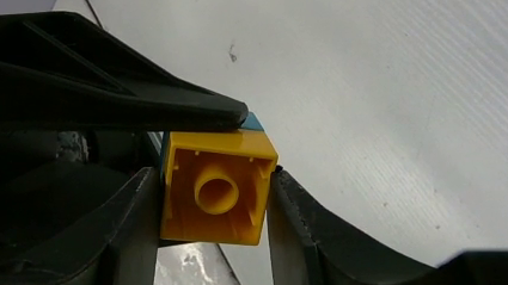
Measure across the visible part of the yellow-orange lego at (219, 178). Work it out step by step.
True size ≈ 3.3 cm
Edge pixels: (215, 241), (222, 133)
Size in the image = √((222 - 215)² + (241 - 133)²) = 108 px
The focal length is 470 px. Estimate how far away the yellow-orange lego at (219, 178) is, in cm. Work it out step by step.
Depth = focal length · true size / size in the image = 470 · 3.3 / 108 = 14.4 cm
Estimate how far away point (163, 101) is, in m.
0.138
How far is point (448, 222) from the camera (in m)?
0.316
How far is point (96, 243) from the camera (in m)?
0.086
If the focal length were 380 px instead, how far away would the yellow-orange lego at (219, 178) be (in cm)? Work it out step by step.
Depth = focal length · true size / size in the image = 380 · 3.3 / 108 = 11.6 cm
